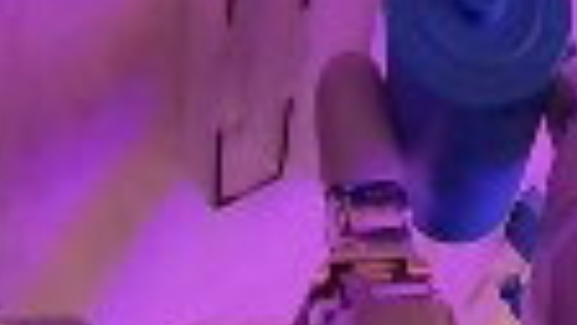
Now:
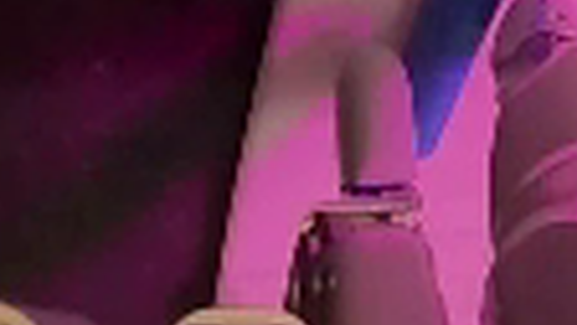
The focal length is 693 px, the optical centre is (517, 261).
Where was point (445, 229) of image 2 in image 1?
out of view
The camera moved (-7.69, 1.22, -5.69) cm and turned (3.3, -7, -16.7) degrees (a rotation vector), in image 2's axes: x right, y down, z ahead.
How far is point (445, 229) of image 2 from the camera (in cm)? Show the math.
Same point in image 1: out of view, so can't triangulate
Depth ≈ 20.4 cm
